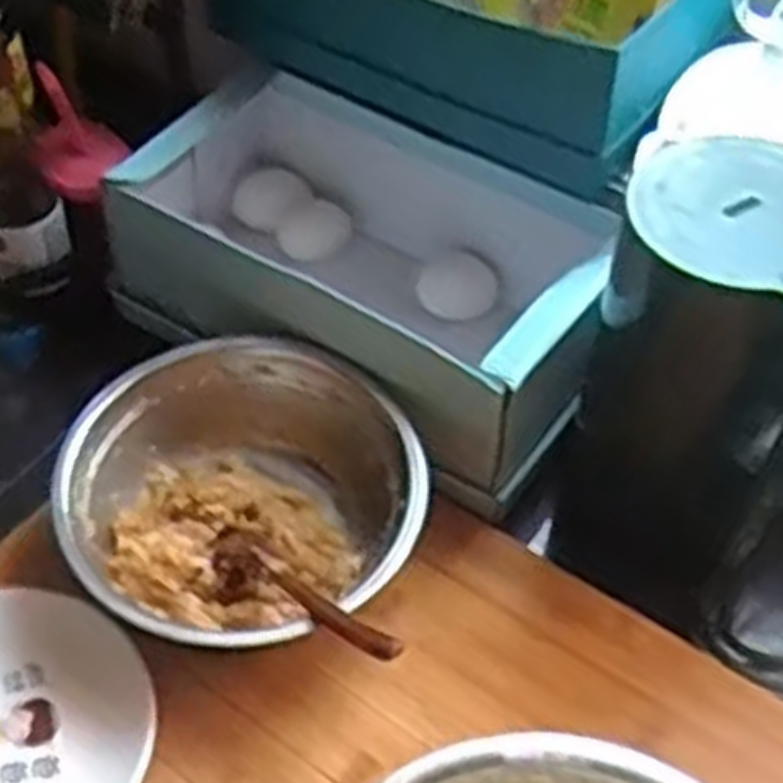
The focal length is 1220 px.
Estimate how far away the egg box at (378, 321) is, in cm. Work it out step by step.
Edge pixels: (116, 167), (571, 416)
True size ≈ 31.6 cm
Apparent size = √((571 − 116)² + (416 − 167)²) = 519 px
Depth = focal length × true size ÷ apparent size = 1220 × 31.6 ÷ 519 = 74.3 cm
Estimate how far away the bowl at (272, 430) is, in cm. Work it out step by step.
Edge pixels: (50, 493), (431, 493)
True size ≈ 20.6 cm
Apparent size = 431 − 50 = 381 px
Depth = focal length × true size ÷ apparent size = 1220 × 20.6 ÷ 381 = 66.0 cm
